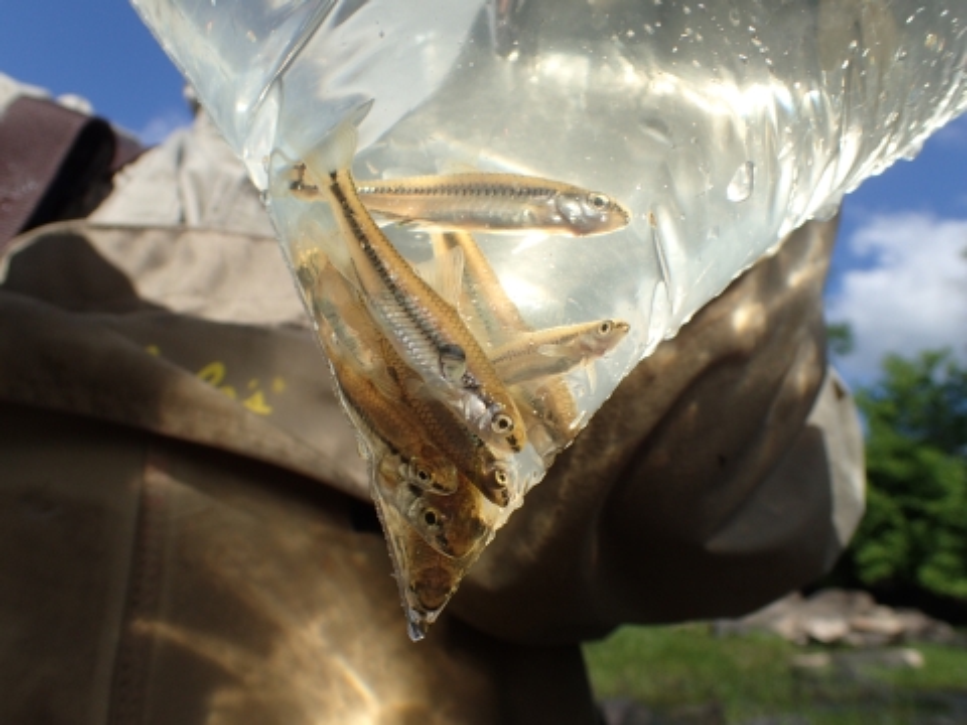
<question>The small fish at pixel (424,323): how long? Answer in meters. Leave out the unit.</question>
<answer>0.065</answer>
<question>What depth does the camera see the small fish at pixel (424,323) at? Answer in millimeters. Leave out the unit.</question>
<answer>218</answer>
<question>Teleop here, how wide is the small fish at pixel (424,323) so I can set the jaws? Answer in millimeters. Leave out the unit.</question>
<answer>13</answer>
